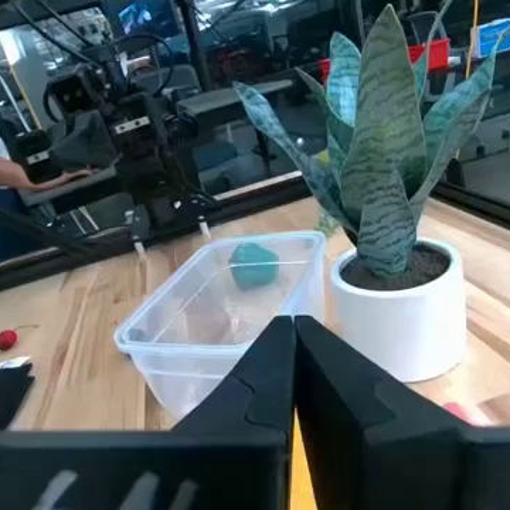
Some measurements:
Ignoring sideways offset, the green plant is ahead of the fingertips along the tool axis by 0.187 m.
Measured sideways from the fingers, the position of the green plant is 0.072 m to the right.
